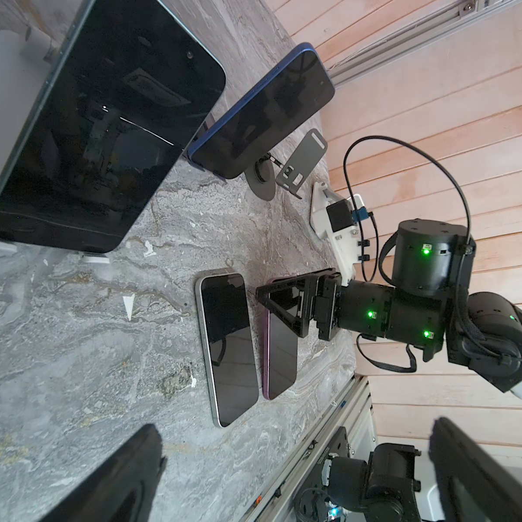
Using the white stand near (23, 53) as the anchor, which vertical direction in the image is the purple phone near (279, 338)? Answer up or down. down
Imagine sliding the purple phone near (279, 338) to where the blue phone near (293, 91) is: how far left/right, up/down and forward/back does it go, by the camera's axes? right by 2.1 centimetres, then up by 24.1 centimetres, then back by 14.7 centimetres
Locate the blue phone near (293, 91) first; is the white stand near (23, 53) on its left or right side in the image? left
Relative to the purple phone near (279, 338), is the white stand near (23, 53) farther from or closer to the camera? closer
